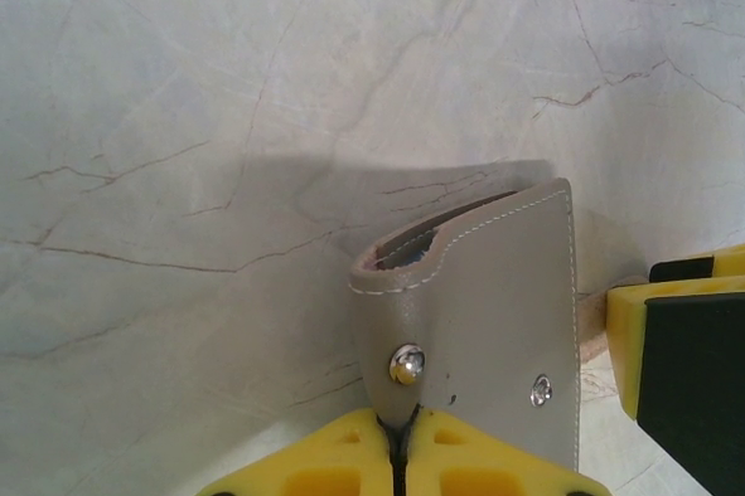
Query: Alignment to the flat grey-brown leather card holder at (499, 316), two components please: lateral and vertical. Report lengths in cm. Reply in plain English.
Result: I'd say 2.4 centimetres to the right and 0.6 centimetres up.
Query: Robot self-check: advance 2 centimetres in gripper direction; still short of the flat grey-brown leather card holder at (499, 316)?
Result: yes
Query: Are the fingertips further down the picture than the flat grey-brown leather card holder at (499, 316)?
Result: Yes.
